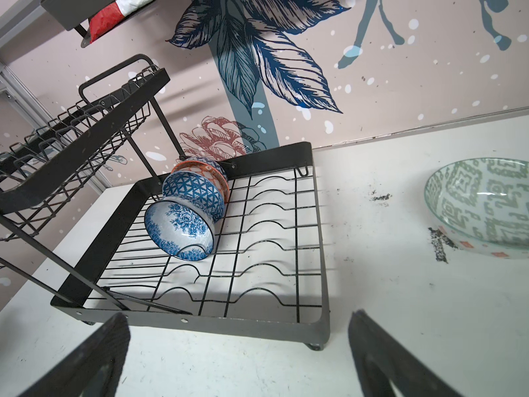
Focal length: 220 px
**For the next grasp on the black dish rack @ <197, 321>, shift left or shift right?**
Left

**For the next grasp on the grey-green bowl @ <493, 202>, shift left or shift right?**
Right

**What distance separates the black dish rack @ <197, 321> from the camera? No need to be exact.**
10 in

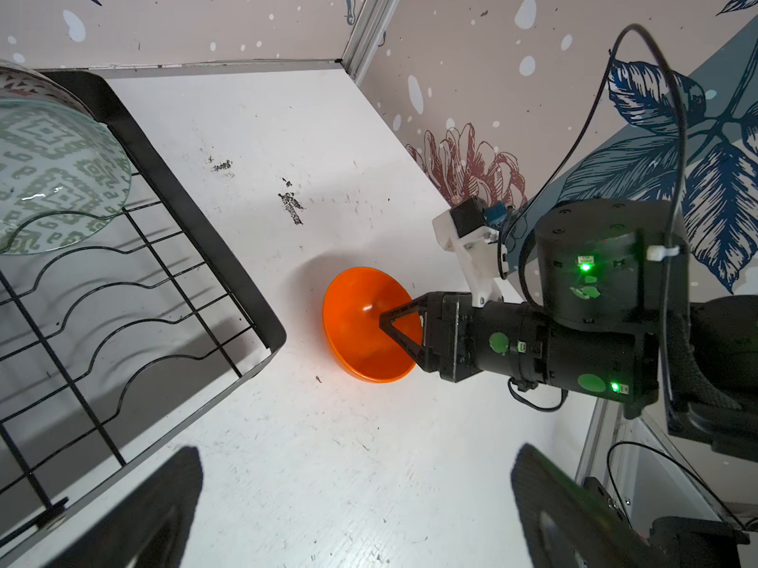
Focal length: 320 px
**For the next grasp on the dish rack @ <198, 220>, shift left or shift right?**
Left

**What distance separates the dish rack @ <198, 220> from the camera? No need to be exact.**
11 in

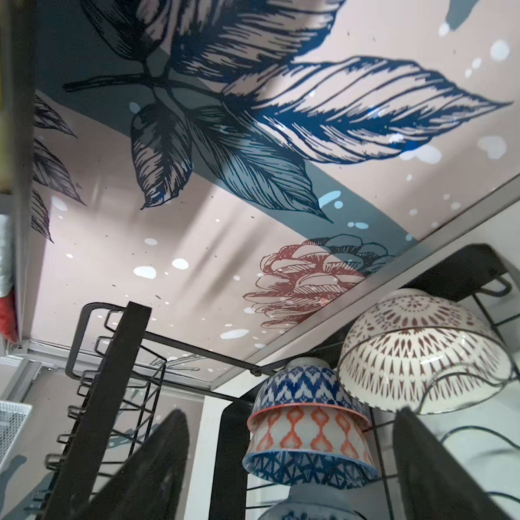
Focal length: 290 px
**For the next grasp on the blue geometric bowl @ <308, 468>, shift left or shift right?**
Right

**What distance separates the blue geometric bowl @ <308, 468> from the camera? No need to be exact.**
10 in

